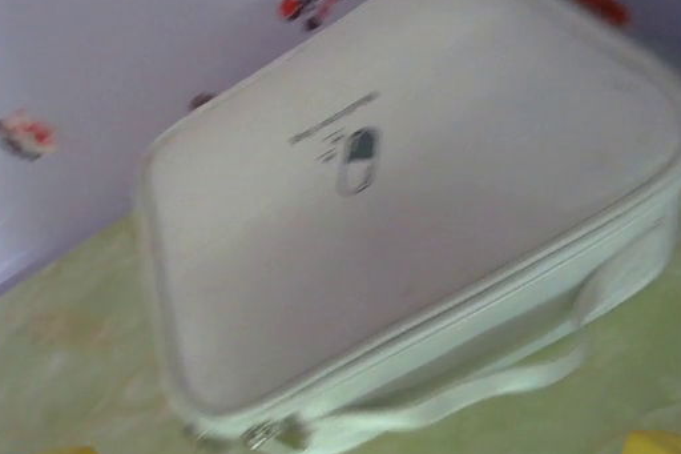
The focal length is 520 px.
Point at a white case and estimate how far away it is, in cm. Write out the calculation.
Pixel: (408, 207)
Edges: (166, 382), (657, 63)
Size in pixels = sqrt((657 - 166)^2 + (382 - 63)^2) = 586 px
Real size: about 25.2 cm
Depth = focal length * real size / size in pixels = 520 * 25.2 / 586 = 22.4 cm
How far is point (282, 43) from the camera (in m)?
0.445
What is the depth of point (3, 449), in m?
0.382
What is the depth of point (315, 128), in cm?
28.3
